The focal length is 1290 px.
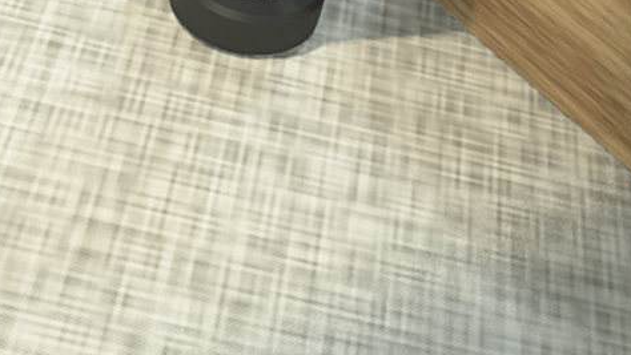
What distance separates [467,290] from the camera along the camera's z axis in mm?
744

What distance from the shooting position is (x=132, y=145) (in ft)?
2.49

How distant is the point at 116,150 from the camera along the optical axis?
2.471 ft

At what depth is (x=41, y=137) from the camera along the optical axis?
747 mm

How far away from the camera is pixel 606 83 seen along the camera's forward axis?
0.82 meters

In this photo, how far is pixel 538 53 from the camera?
852mm

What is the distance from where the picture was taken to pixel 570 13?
0.82 metres

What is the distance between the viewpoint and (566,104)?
33.55 inches
